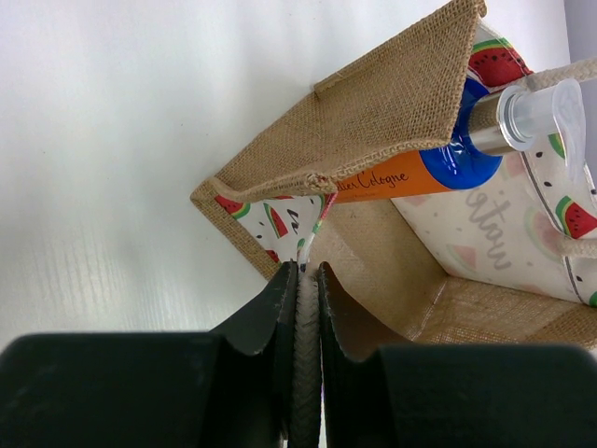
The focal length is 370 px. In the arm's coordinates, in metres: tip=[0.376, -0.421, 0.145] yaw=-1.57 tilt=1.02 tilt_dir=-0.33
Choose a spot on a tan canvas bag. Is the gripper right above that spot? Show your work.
Tan canvas bag: pixel (392, 112)
Spot straight below the gripper: (224, 262)
Gap right in the picture ≈ 0.049 m
Gap up in the picture ≈ 0.075 m
Picture right, in the arm's axes = (cos(yaw), sin(yaw)) = (cos(-1.57), sin(-1.57)) = (0.001, -1.000)
Picture up, in the arm's axes = (-sin(yaw), cos(yaw)) = (1.000, 0.001)
Move = gap right × picture right + gap up × picture up = 0.049 × (0.001, -1.000) + 0.075 × (1.000, 0.001) = (0.075, -0.049) m
New position = tip + move = (0.376, -0.421) + (0.075, -0.049) = (0.451, -0.470) m
Distance to move = √(0.075² + (-0.049)²) = 0.090 m
Lined up (within 0.02 m)? 0.090 ≥ 0.02, so no
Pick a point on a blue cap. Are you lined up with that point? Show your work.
Blue cap: pixel (474, 166)
Spot straight below the gripper: (224, 262)
Gap right in the picture ≈ 0.077 m
Gap up in the picture ≈ 0.047 m
Picture right, in the arm's axes = (cos(yaw), sin(yaw)) = (cos(-1.57), sin(-1.57)) = (0.001, -1.000)
Picture up, in the arm's axes = (-sin(yaw), cos(yaw)) = (1.000, 0.001)
Move = gap right × picture right + gap up × picture up = 0.077 × (0.001, -1.000) + 0.047 × (1.000, 0.001) = (0.047, -0.077) m
New position = tip + move = (0.376, -0.421) + (0.047, -0.077) = (0.423, -0.498) m
Distance to move = √(0.047² + (-0.077)²) = 0.090 m
Lined up (within 0.02 m)? 0.090 ≥ 0.02, so no
